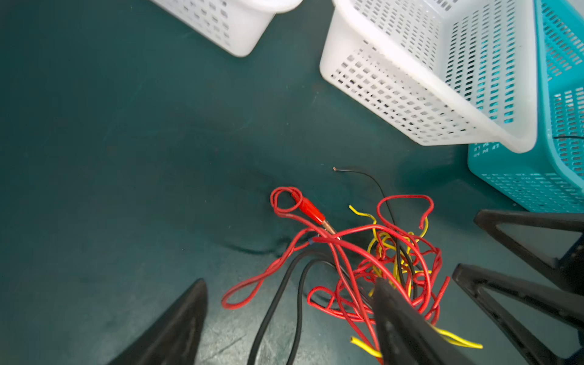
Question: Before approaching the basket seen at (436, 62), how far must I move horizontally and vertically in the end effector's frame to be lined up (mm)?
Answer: 264 millimetres right / 93 millimetres up

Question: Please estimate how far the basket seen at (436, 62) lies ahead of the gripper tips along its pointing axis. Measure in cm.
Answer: Roughly 33.8 centimetres

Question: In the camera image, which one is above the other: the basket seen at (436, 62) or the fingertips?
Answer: The basket seen at (436, 62)

